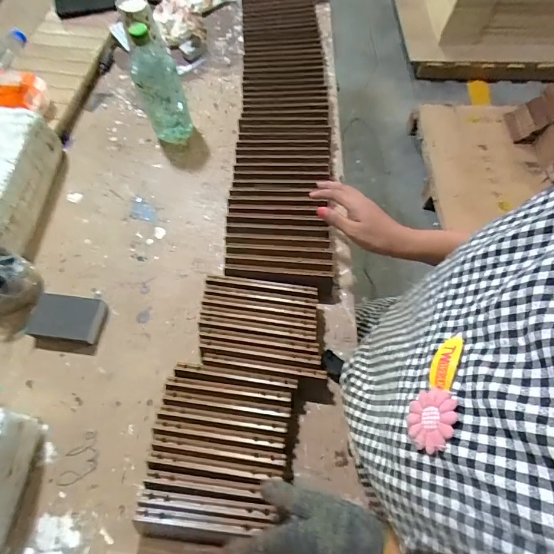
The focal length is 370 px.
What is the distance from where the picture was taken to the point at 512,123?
68.90 inches

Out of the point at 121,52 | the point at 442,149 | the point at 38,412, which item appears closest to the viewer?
the point at 38,412

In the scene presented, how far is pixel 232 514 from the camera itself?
1.455 ft

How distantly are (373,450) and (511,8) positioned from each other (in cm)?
266.5

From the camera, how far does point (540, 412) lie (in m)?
0.18

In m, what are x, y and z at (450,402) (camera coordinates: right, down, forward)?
(0.106, 0.077, 0.228)

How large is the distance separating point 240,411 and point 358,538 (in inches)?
7.93

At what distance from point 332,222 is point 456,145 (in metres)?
1.48

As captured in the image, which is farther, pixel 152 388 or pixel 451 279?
pixel 152 388

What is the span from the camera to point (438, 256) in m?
0.49

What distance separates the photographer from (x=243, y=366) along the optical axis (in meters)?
0.52

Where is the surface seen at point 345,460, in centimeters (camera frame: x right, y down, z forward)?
(9.0, 24.4, 49.7)

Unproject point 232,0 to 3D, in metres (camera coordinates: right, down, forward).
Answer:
(-0.137, -0.855, 1.154)

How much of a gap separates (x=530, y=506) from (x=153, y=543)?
1.461 feet

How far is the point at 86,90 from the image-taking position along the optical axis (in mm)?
875

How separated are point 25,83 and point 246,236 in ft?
1.95

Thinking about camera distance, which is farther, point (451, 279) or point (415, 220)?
point (415, 220)

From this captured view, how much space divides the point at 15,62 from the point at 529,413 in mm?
1336

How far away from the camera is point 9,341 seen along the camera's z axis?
1.961 ft

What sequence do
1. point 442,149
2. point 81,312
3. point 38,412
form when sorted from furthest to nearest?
point 442,149
point 81,312
point 38,412

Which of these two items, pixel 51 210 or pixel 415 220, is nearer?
pixel 51 210

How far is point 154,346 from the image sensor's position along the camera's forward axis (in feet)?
1.92

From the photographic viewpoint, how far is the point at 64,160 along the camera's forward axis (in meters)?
0.79
